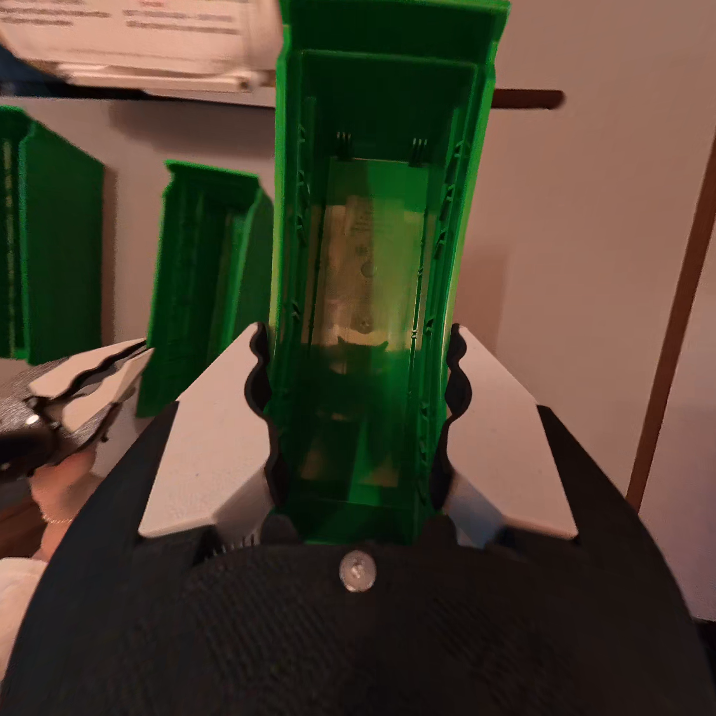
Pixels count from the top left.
### So how far is the long green bin located at (372, 100) from the surface at (233, 96)?
roughly 319 mm

### For the long green bin located at (372, 100) and the surface at (191, 513), whose distance to the camera is larger?
the long green bin located at (372, 100)

### Report the depth value at the surface at (27, 253).
roughly 352 mm

### How far is it from the surface at (337, 171) over to the surface at (110, 281)?
roughly 417 mm

### Please estimate how far the surface at (191, 513) lies from the surface at (27, 253).
roughly 473 mm

